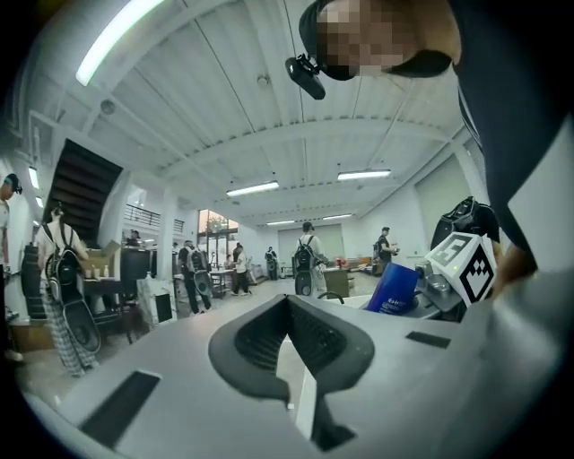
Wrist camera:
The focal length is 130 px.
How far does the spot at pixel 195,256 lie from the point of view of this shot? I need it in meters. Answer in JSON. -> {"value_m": 2.27}
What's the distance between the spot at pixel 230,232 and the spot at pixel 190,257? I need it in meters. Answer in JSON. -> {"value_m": 3.63}
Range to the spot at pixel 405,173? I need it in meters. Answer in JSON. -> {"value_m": 2.96}
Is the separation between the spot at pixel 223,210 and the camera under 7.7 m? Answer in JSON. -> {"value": true}
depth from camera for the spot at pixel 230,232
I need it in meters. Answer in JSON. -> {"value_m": 5.72}
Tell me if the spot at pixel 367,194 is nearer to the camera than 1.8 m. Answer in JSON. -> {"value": false}
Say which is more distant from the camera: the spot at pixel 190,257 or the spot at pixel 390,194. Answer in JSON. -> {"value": "spot at pixel 390,194"}
